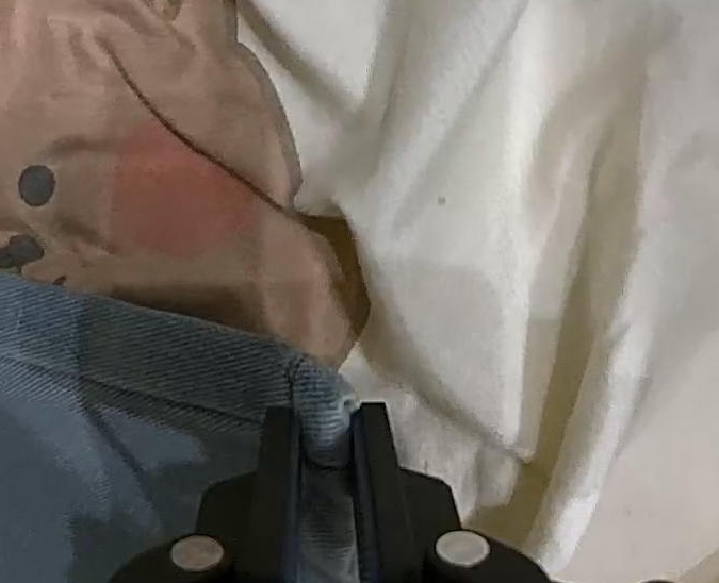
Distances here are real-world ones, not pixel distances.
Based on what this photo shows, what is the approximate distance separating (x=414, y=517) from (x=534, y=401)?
55mm

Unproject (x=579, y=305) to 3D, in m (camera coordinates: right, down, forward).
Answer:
(0.046, 0.003, 0.133)

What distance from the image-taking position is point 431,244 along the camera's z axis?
13.6 cm

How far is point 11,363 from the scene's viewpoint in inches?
4.98

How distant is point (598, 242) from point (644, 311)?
0.71 inches

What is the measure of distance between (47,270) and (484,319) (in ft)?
0.335

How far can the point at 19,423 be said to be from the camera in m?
0.128

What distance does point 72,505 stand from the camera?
127 mm

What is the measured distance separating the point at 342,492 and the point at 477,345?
4.4 centimetres

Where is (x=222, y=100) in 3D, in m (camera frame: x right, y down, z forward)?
(-0.031, -0.043, 0.143)

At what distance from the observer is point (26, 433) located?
0.128 meters

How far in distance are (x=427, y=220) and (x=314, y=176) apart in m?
0.027

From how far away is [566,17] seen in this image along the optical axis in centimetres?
12.6

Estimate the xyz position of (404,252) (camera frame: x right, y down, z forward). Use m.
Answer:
(0.009, -0.008, 0.137)

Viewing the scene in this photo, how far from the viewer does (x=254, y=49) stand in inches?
5.53

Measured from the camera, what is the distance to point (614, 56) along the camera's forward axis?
0.411ft

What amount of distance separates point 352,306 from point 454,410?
32 millimetres

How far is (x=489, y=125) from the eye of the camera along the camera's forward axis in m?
0.131
